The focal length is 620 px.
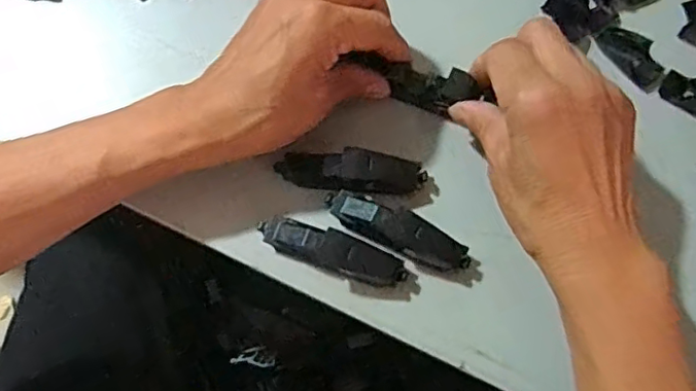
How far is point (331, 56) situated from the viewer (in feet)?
1.00

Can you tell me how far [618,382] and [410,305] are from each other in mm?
109

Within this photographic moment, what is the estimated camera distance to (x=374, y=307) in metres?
0.33

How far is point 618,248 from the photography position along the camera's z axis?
269mm

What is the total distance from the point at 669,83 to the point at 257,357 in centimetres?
37.2

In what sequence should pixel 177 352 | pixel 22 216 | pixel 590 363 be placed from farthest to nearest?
pixel 177 352 → pixel 22 216 → pixel 590 363

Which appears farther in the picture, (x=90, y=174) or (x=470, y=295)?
(x=470, y=295)

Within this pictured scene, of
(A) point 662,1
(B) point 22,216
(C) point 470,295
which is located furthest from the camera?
(A) point 662,1

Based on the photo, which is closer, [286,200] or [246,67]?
[246,67]

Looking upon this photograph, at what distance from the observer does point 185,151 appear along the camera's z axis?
0.31 meters

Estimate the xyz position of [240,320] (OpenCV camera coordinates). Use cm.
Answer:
(-9.2, 10.7, 53.2)

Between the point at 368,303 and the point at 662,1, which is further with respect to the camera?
the point at 662,1

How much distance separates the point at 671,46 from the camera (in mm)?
369

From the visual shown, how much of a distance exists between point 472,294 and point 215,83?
0.17 metres

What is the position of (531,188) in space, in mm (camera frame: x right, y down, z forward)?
(83, -3, 279)

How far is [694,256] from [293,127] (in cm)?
23.0

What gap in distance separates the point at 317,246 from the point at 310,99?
75 mm

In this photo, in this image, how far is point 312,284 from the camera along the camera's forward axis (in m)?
0.34

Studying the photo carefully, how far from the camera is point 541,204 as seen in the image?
0.912 ft

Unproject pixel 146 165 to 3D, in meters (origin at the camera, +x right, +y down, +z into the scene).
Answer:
(-0.099, -0.015, 0.306)

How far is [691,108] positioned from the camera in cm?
35.8

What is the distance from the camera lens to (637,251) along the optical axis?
270 millimetres
